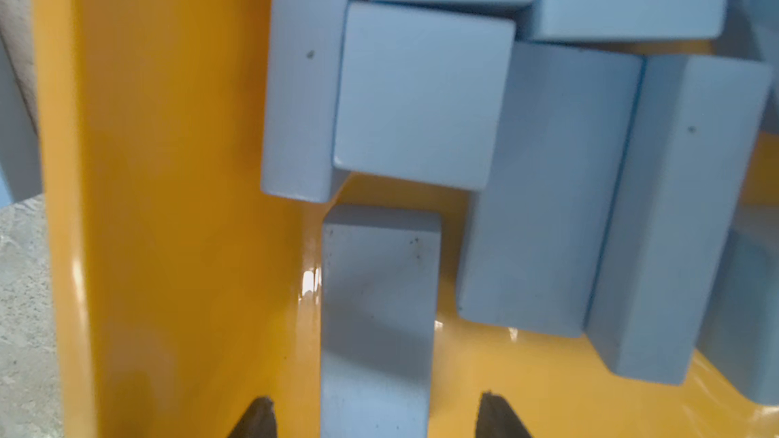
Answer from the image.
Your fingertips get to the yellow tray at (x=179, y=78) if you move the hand 33 mm left, 64 mm up and 9 mm forward.
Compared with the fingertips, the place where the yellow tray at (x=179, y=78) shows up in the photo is higher.
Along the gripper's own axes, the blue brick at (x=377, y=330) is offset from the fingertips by 1 mm left, 3 mm up and 18 mm forward.
